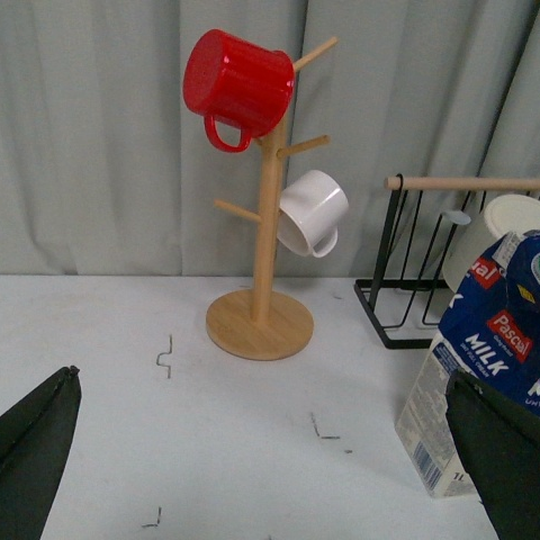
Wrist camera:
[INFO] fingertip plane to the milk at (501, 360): 6.1 inches.
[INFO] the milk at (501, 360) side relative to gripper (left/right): Right.
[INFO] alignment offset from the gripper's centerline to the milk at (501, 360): 7.3 inches right; 5.1 inches down.
